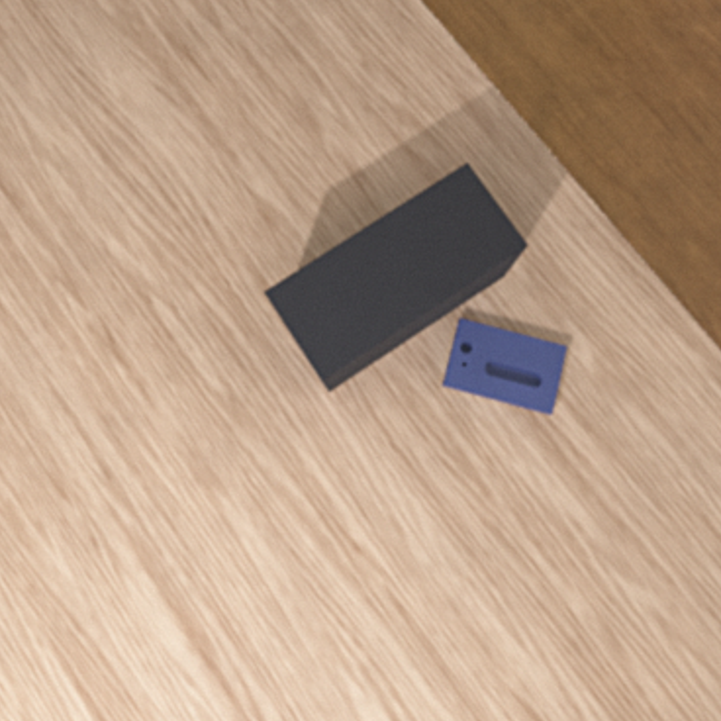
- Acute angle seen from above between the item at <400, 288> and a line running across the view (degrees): 33 deg
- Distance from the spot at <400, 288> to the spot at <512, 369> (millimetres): 171 millimeters
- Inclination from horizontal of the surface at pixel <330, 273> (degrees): 0 deg
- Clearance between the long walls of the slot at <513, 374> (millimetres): 14 millimeters
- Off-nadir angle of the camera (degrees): 7 deg
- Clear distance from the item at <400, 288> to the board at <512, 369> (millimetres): 11 millimeters
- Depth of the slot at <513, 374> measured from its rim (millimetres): 11 millimeters
